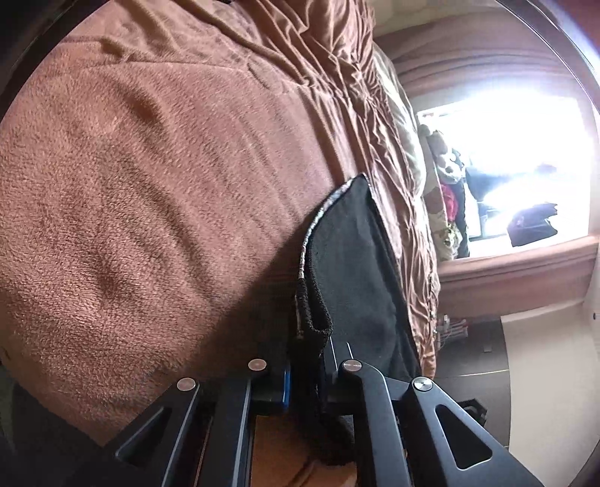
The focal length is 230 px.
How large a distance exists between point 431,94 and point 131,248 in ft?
6.014

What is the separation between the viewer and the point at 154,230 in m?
0.086

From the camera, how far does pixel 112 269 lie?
0.221 ft

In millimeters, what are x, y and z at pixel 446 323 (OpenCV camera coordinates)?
(1191, 532, 1576)

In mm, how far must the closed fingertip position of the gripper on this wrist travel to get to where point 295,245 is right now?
67

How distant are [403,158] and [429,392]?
0.953 metres

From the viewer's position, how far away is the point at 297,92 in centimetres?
24.2

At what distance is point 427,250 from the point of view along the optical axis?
1.020 meters

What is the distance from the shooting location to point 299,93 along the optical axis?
246 mm

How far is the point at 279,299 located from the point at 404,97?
4.770 ft

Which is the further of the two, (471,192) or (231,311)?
(471,192)

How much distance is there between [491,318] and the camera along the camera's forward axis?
5.400 feet

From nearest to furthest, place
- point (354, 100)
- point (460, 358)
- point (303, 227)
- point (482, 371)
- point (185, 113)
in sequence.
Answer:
1. point (185, 113)
2. point (303, 227)
3. point (354, 100)
4. point (482, 371)
5. point (460, 358)

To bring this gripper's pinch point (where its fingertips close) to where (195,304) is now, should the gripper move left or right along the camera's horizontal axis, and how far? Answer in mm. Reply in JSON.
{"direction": "left", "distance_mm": 50}

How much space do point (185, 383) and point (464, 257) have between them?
230.6 cm

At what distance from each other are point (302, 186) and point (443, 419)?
7.95 inches

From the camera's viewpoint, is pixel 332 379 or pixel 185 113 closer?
pixel 332 379

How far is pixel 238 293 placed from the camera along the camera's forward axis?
12.4cm

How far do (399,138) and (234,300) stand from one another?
3.269 feet

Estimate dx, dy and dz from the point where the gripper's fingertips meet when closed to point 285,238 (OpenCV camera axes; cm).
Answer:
(-1.2, -5.0, 4.1)

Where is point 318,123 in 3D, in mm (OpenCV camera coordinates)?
(22, -177, 264)

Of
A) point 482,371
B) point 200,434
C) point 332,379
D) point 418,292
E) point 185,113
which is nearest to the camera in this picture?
point 200,434

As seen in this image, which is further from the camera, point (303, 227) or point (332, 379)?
point (303, 227)

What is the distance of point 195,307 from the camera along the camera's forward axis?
9.9cm

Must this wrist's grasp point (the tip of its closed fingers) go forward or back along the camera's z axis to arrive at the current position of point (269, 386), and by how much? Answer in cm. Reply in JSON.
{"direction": "back", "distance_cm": 5.8}

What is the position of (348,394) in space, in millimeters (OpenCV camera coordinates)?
(16, 47, 69)

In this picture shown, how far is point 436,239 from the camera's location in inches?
65.38
